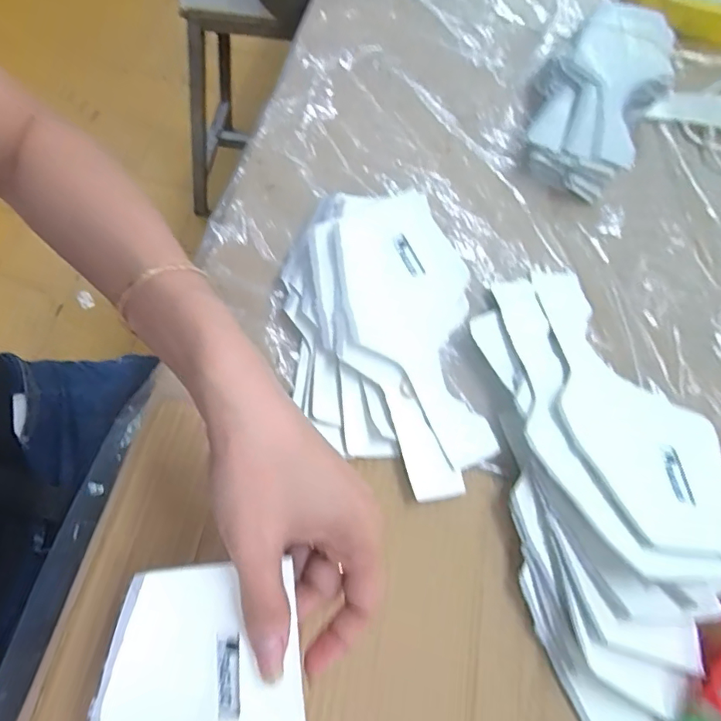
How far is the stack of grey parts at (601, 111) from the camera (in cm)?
45.0
